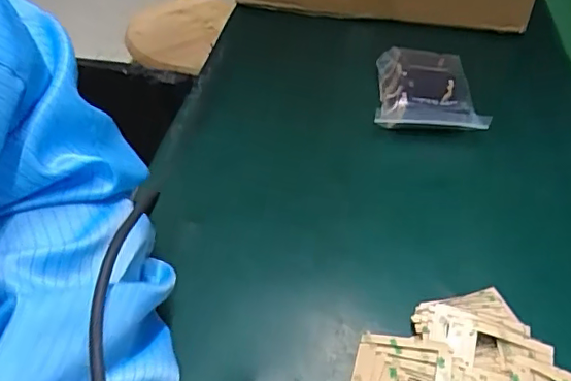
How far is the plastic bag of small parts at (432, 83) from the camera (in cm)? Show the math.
Endpoints: (374, 117), (491, 117)
Real size: about 10.1 cm
Size in the image = 491 - 374 = 117 px
Focal length: about 580 px
Distance = focal length * real size / size in the image = 580 * 10.1 / 117 = 50.1 cm
